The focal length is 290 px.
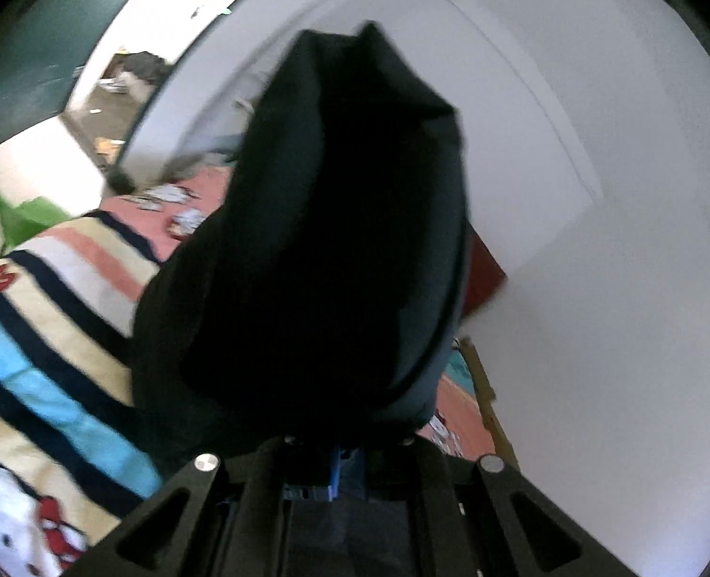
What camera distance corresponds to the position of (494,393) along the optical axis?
1.325 m

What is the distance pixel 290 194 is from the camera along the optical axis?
0.220 ft

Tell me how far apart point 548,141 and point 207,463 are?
2115 mm

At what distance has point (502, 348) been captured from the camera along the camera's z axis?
1.494 m

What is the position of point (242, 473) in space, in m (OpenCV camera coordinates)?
(-0.030, 0.049, 0.063)

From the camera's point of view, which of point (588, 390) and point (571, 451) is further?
point (588, 390)

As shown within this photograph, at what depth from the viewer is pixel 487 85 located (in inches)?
51.35

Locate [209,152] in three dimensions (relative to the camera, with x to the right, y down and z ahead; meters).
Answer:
(-0.670, -0.642, 1.134)

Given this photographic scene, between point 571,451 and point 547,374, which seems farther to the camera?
point 547,374

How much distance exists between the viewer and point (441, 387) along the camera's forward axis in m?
1.198

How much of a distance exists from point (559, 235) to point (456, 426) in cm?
155.8

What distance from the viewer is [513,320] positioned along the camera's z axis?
1573 millimetres

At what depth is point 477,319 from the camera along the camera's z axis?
1.838 m

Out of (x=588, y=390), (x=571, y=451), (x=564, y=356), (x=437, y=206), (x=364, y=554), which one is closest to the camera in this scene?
(x=437, y=206)

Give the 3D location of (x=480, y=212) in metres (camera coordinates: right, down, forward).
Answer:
(0.784, -0.482, 1.670)

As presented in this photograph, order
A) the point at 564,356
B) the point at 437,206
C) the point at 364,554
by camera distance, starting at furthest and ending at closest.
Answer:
the point at 564,356 → the point at 364,554 → the point at 437,206

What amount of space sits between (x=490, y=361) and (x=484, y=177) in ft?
3.603

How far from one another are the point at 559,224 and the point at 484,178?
67.7cm

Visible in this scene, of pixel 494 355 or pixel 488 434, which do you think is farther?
pixel 494 355

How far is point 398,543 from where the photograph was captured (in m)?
0.381

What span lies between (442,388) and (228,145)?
4.848ft

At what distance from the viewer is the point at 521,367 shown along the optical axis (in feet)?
4.268

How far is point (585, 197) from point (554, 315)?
98.5 cm
